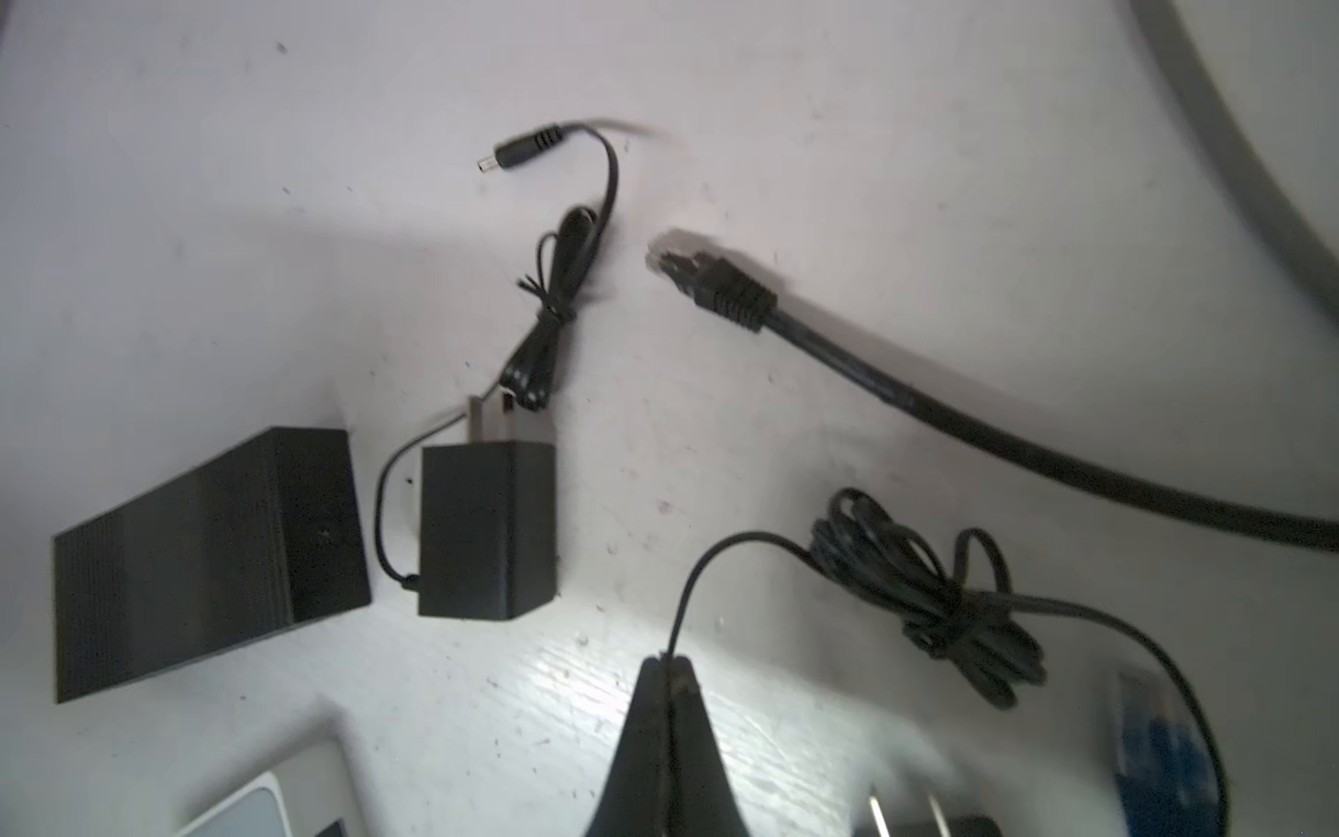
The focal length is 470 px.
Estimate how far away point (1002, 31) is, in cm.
13.1
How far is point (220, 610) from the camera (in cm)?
16.6
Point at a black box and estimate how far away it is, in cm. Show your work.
Location: (225, 559)
Edge pixels: (173, 480), (228, 648)
Size in the image = sqrt((228 - 173)^2 + (648 - 480)^2) = 177 px
True size ≈ 6.5 cm
Distance = focal length * true size / size in the image = 470 * 6.5 / 177 = 17.3 cm
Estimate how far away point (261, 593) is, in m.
0.159
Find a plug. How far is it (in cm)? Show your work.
Location: (490, 483)
Edge pixels: (486, 398), (486, 619)
Size in the image = 619 - 398 = 221 px
True size ≈ 7.1 cm
Distance = focal length * true size / size in the image = 470 * 7.1 / 221 = 15.1 cm
